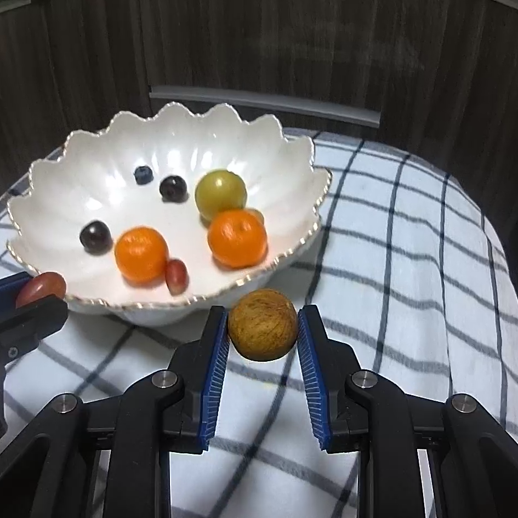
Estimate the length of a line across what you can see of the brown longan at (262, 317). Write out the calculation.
True size ≈ 2.6 cm
Edge pixels: (262, 288), (262, 362)
Size in pixels = 362 - 288 = 74 px
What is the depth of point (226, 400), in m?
0.197
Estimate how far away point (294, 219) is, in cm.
28.3
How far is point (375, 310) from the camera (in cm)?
24.6
